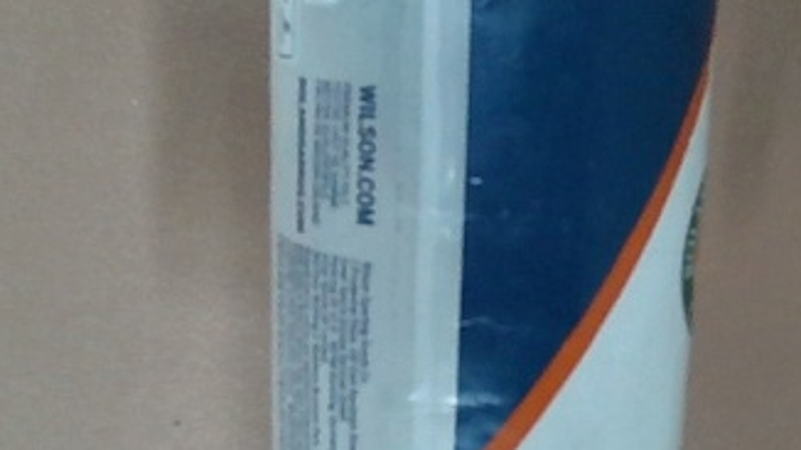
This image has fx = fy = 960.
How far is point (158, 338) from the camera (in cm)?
20.6
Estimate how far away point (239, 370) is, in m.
0.208
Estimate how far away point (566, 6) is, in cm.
12.6
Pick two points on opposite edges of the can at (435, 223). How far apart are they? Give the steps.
Physical size ~ 6.6 cm
Opposite edges: (271, 223), (696, 223)
Size in pixels = 696 - 271 = 425 px
